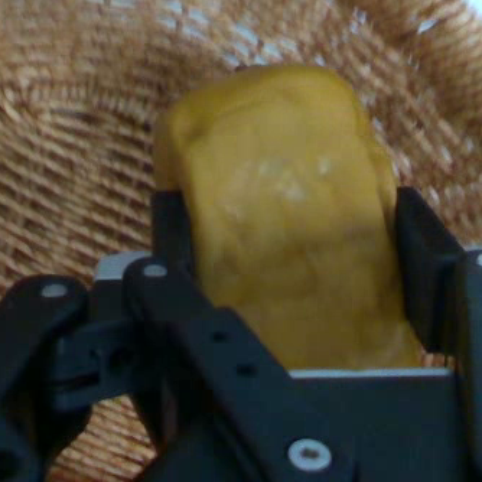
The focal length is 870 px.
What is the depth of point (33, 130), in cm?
25.5
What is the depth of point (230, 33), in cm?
24.3
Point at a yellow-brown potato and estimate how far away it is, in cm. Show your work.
Pixel: (289, 208)
Opposite edges: (194, 240), (395, 207)
Apparent size = √((395 − 194)² + (240 − 207)²) = 204 px
Actual size ≈ 4.3 cm
Depth = focal length × actual size / apparent size = 870 × 4.3 / 204 = 18.3 cm
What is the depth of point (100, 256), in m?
0.25
